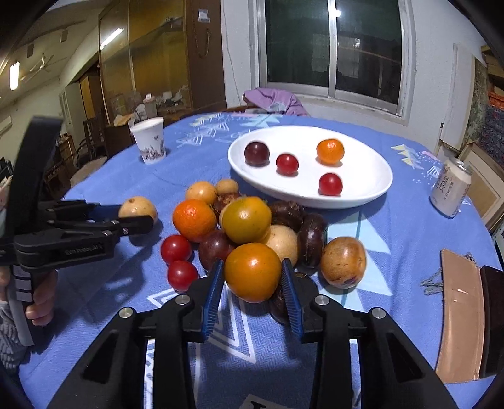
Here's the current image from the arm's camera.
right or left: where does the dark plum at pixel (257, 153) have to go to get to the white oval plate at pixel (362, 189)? right
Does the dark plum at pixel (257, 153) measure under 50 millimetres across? yes
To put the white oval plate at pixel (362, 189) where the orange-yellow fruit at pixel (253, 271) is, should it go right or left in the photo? left
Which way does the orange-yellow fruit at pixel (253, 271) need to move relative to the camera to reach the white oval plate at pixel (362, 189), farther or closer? farther
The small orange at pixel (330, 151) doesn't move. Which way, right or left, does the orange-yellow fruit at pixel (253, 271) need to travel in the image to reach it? right
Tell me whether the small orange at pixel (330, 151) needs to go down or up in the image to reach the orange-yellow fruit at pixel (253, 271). down
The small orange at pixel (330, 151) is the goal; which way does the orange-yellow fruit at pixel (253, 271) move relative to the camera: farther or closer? farther
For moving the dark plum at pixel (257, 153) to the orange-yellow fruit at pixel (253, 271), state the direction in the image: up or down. down
